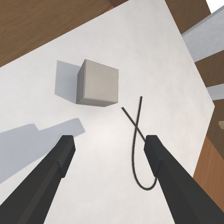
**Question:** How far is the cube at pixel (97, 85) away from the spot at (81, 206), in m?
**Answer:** 0.151 metres

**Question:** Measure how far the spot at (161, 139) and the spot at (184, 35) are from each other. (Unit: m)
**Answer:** 2.241 metres

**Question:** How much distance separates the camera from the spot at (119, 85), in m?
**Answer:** 0.177 metres

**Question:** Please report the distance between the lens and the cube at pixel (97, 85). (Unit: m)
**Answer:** 0.112 metres

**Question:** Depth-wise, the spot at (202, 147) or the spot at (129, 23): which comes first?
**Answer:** The spot at (129, 23)

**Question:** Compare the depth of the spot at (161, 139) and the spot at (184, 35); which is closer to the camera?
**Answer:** The spot at (161, 139)

